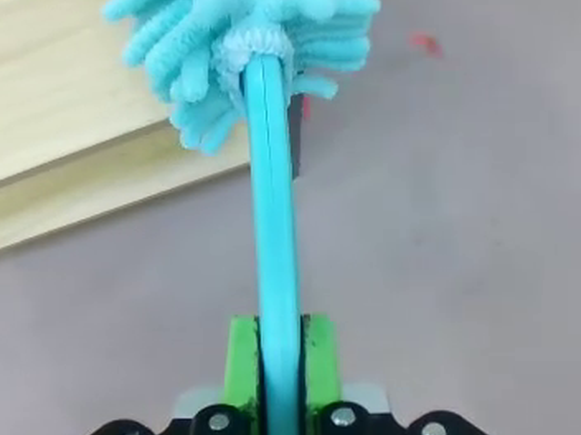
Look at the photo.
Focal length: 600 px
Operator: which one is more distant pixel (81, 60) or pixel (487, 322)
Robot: pixel (487, 322)
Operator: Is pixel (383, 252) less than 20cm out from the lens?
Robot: no
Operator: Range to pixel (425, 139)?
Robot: 58.5cm
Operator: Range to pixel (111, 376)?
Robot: 57.4cm
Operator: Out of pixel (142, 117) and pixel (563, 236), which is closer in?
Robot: pixel (142, 117)
